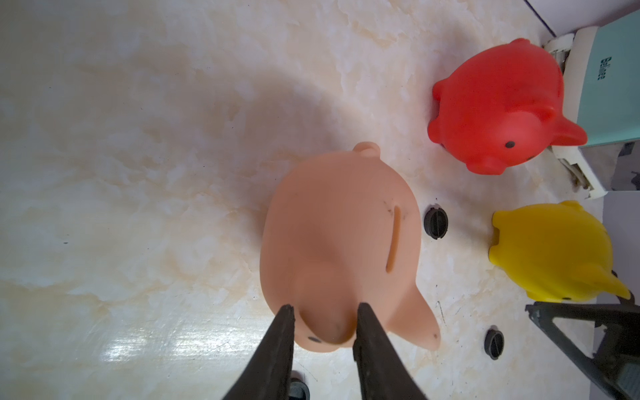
Question: What's the range from the camera to the yellow piggy bank at 551,249? Tell me briefly.
Answer: I'd estimate 25.9 cm.

Question: Of the spot at 467,120 and the spot at 169,325, which lies nearer to the camera? Tell me briefly.
Answer: The spot at 169,325 is closer to the camera.

Question: Find the distance between the yellow piggy bank at 551,249 and the spot at 209,371. Tell me briefly.
Answer: Just about 36.6 cm.

Question: How much is the distance from the red piggy bank at 498,103 to the spot at 467,120? Tell me briefly.
Answer: Approximately 2.6 cm.

Question: Looking at this photo, is the spot at 209,371 or the red piggy bank at 498,103 farther from where the picture was taken? Tell me briefly.
Answer: The red piggy bank at 498,103 is farther.

Question: how far away is the spot at 543,93 from the camera in this shot
Tell me briefly.
Answer: 18.3 cm or so.

Question: What is the range offset of the spot at 325,378 behind the spot at 113,370? Tell me briefly.
Answer: Roughly 6.5 cm farther from the camera.

